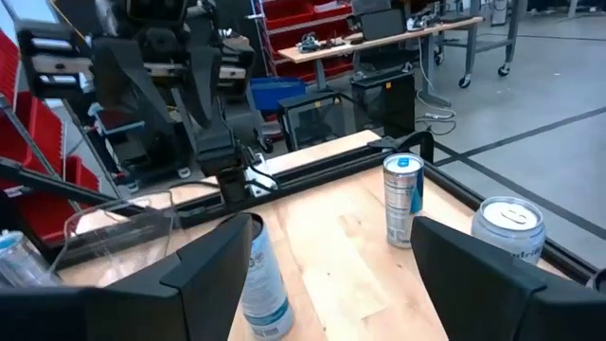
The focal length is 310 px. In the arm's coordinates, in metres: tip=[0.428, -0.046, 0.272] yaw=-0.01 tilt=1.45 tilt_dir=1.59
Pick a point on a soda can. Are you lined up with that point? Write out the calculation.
Soda can: pixel (507, 225)
Spot straight below the gripper: below the picture
Gap right in the picture: about 0.161 m
Gap up in the picture: about 0.156 m
Picture right, in the arm's axes = (cos(yaw), sin(yaw)) = (cos(-0.01), sin(-0.01)) = (1.000, -0.010)
Picture up, in the arm's axes = (-sin(yaw), cos(yaw)) = (0.010, 1.000)
Move = gap right * picture right + gap up * picture up = 0.161 * (1.000, -0.010) + 0.156 * (0.010, 1.000) = (0.163, 0.154) m
Target = tip + move = (0.428, -0.046) + (0.163, 0.154) = (0.591, 0.108) m
Distance to move = sqrt(0.163^2 + 0.154^2) = 0.224 m
Lined up (within 0.02 m)? 0.224 >= 0.02, so no
